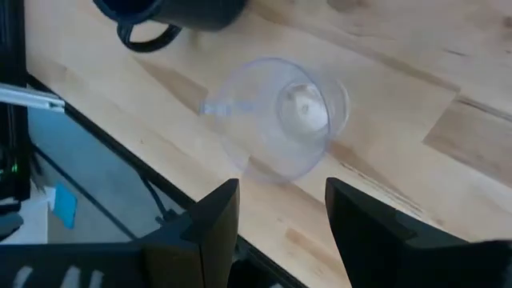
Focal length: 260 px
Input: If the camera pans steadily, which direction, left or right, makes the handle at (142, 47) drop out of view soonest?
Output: Right
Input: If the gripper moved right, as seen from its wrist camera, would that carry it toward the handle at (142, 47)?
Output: No
